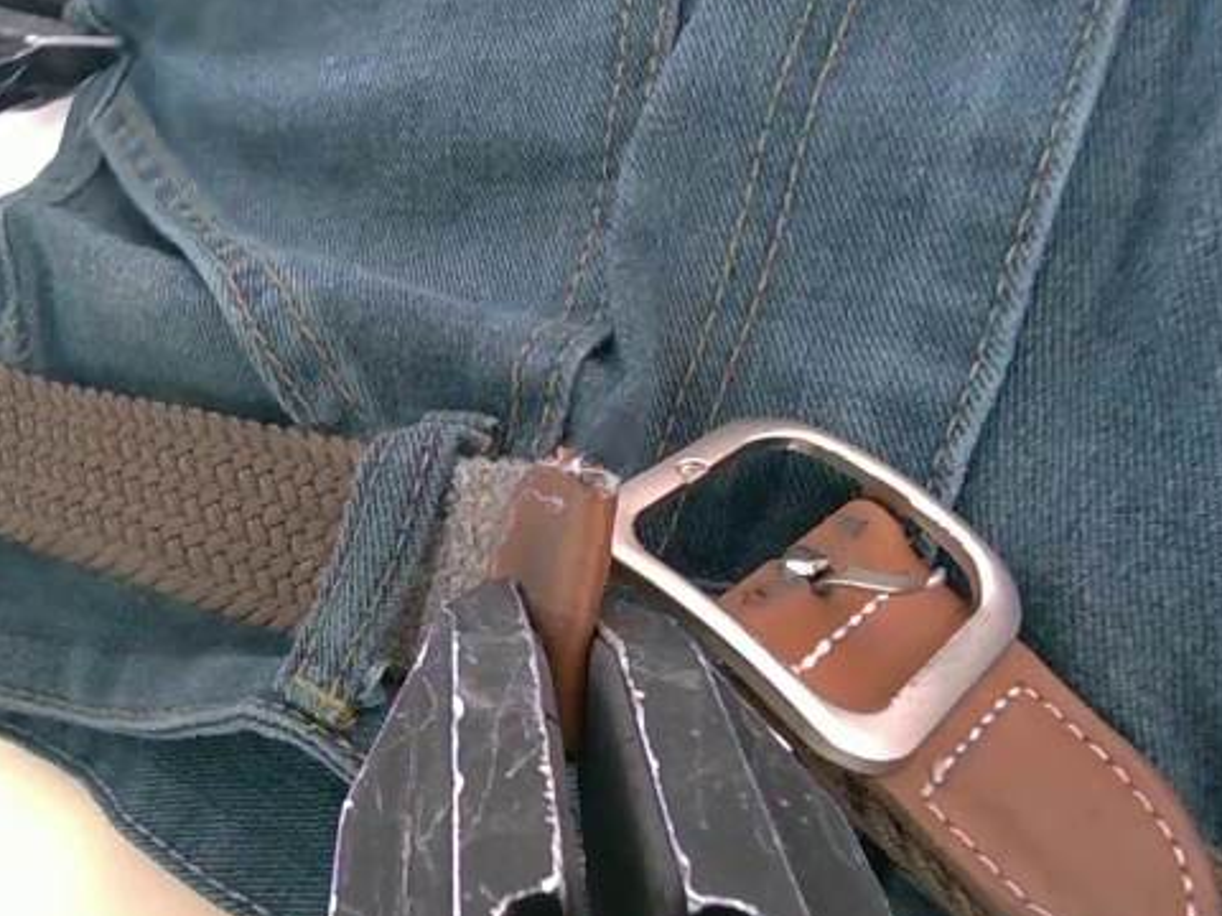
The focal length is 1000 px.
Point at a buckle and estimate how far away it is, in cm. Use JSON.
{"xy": [864, 744], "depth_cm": 9.7}
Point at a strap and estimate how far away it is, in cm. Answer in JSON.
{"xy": [1027, 815], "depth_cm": 9.6}
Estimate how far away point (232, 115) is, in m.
0.197
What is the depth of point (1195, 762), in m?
0.099
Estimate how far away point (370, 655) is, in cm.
13.3
